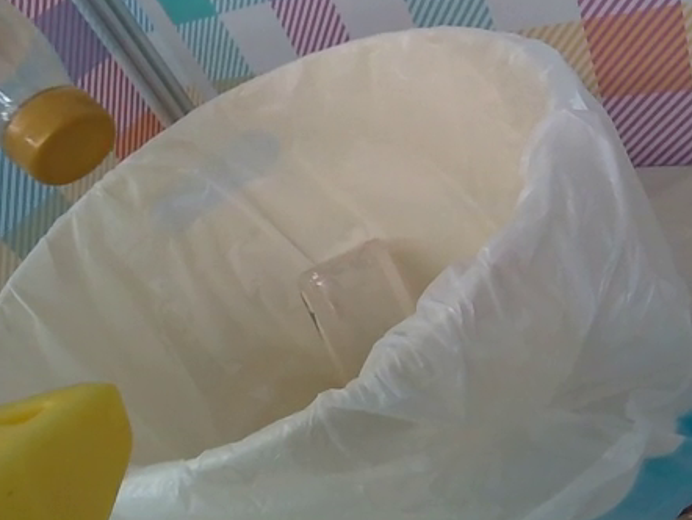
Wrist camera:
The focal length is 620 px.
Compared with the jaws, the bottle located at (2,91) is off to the left.
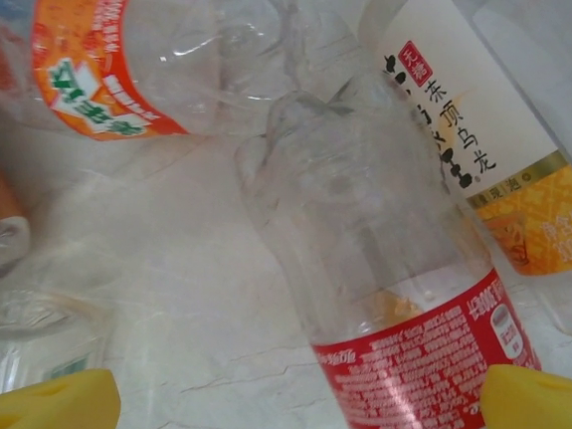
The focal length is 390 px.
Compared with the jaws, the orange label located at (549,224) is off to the right.
